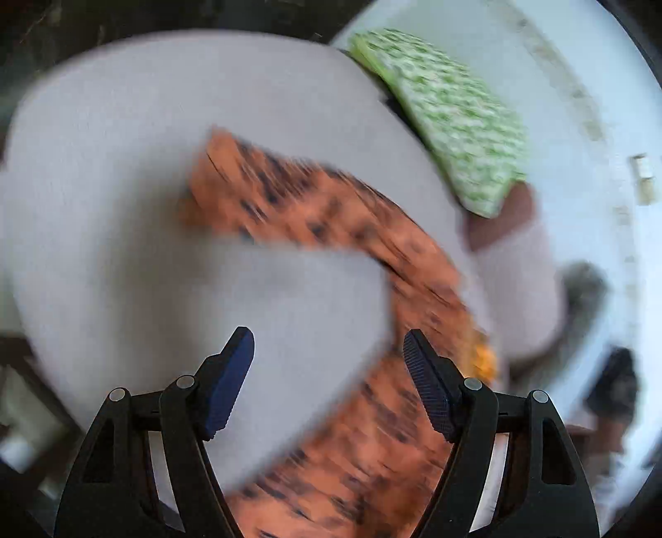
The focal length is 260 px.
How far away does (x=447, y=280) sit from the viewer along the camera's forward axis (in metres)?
0.340

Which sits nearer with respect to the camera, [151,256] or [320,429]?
[151,256]

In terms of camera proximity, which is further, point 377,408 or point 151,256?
point 377,408

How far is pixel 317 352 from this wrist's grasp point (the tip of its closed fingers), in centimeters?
12.1

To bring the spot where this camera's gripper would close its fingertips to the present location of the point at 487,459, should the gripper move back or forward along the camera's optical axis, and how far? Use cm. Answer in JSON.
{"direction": "back", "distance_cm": 8.9}

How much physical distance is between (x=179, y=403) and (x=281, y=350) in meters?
0.162

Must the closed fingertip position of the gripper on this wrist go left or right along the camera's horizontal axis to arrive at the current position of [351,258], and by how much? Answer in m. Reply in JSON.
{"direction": "right", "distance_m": 0.028}

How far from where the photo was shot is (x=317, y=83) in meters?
0.359

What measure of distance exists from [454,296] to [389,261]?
18.2 centimetres

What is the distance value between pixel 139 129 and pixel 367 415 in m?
0.392

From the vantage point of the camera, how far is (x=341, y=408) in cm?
23.9

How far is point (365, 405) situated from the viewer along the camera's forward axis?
0.252m

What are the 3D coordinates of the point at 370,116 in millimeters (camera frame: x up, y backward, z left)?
(292, -415, -82)

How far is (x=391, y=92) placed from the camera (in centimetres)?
45.2

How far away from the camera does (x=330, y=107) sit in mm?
357

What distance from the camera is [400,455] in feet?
0.863

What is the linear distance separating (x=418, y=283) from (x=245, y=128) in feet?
0.968

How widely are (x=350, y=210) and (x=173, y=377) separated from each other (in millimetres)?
238

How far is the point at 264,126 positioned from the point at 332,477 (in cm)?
41.0

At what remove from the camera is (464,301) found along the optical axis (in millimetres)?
498

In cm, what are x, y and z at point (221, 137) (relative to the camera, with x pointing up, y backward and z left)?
(13.4, -21.6, 10.6)

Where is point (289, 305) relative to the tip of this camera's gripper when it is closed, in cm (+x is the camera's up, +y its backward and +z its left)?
(0.2, -10.7, 3.6)

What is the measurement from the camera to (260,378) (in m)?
0.202

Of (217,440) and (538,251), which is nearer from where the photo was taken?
(217,440)

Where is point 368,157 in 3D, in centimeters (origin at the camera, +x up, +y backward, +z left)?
(18.0, -37.5, -6.4)

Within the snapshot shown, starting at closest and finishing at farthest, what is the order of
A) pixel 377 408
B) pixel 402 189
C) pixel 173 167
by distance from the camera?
pixel 173 167, pixel 377 408, pixel 402 189

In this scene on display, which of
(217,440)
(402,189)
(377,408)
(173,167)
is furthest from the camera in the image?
(402,189)
